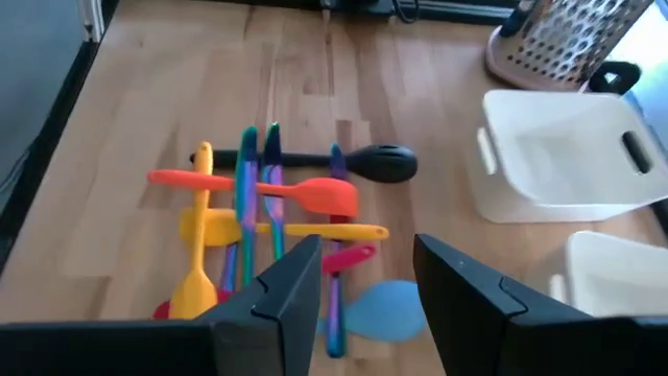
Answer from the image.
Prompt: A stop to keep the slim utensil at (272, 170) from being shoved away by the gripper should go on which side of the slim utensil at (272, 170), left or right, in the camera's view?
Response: Left.

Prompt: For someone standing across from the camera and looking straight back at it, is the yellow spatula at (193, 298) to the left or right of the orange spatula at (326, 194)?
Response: Right.

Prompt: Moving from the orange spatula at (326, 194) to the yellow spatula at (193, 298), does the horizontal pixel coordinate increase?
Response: No.

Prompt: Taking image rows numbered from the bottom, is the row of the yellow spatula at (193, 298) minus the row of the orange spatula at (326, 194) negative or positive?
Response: Negative.

